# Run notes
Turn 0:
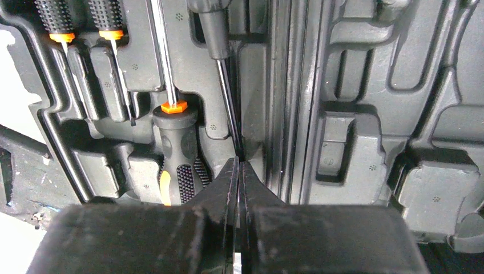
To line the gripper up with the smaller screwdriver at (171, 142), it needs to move 3.8 centimeters left.
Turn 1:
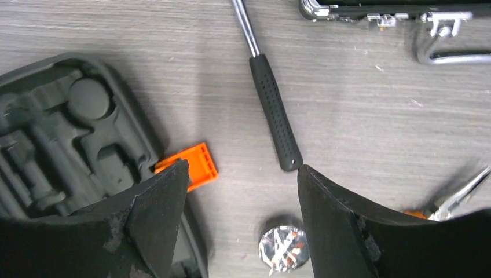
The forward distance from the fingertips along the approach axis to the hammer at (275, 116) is 7.2 centimeters.
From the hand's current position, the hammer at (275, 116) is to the right.
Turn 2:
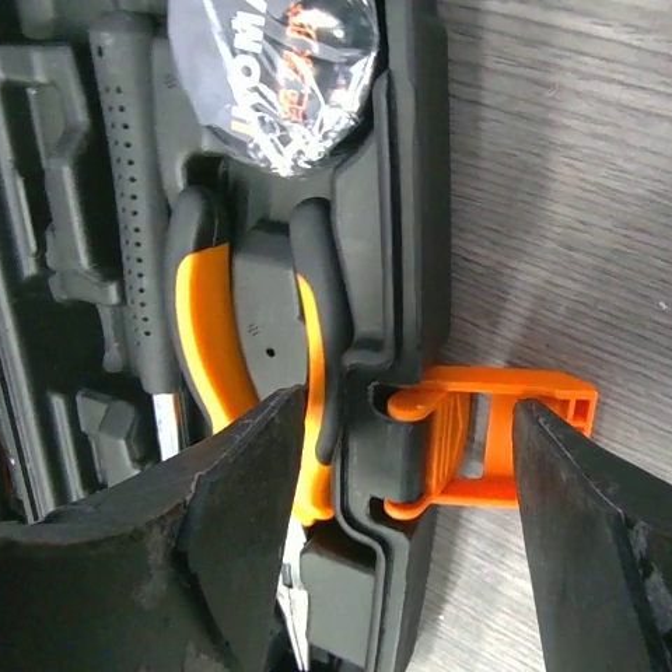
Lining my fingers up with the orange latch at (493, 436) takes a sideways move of 2.3 centimeters right.
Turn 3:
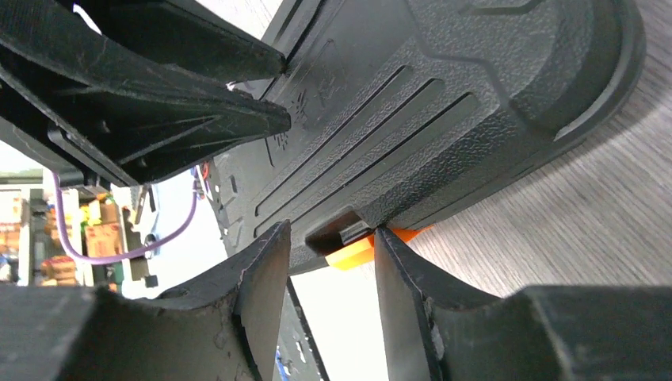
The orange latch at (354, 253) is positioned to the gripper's right.
